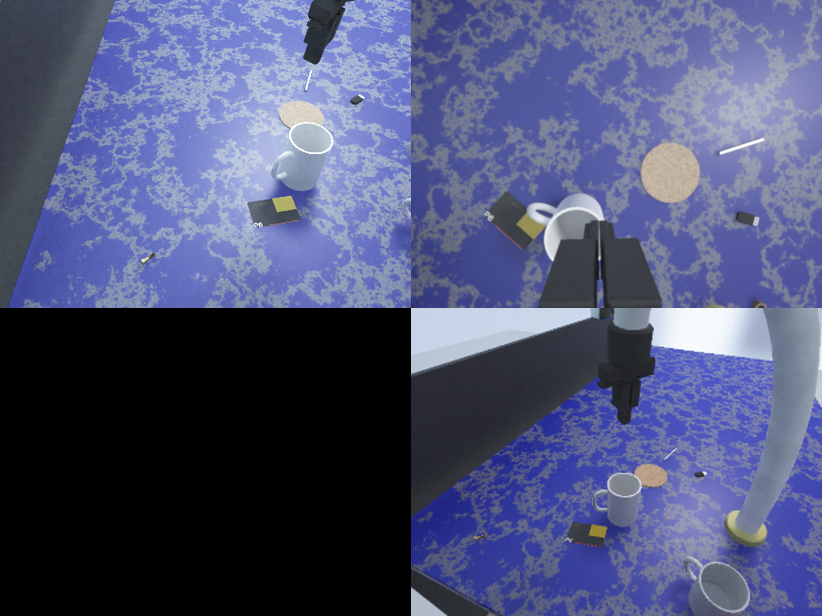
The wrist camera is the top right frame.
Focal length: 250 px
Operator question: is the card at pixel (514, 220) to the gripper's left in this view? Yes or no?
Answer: yes
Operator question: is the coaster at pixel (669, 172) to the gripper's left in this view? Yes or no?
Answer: no
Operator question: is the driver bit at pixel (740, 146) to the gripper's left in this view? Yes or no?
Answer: no
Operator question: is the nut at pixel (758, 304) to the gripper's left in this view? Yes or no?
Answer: no
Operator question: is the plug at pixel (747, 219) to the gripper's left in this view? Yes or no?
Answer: no
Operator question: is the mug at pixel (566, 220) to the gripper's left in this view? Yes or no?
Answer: yes
